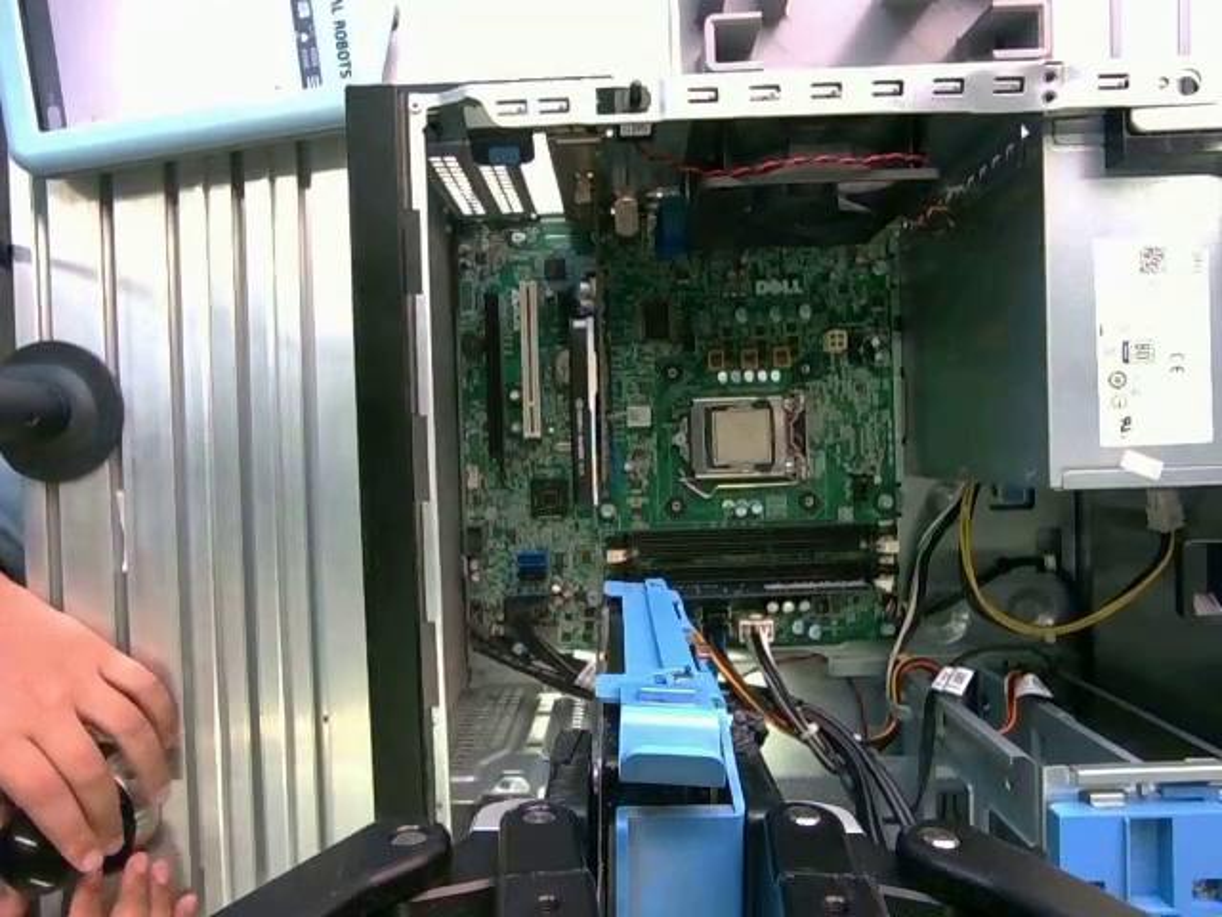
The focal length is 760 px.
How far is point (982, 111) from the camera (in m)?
0.268
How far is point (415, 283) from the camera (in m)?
0.275
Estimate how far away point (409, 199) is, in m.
0.274
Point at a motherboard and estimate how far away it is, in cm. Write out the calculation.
Pixel: (680, 415)
Opposite edges: (463, 435), (897, 429)
Span in the image = √((897 - 463)² + (435 - 429)²) = 434 px
Actual span ≈ 24.4 cm
Distance = focal length · actual span / span in the image = 760 · 24.4 / 434 = 42.7 cm
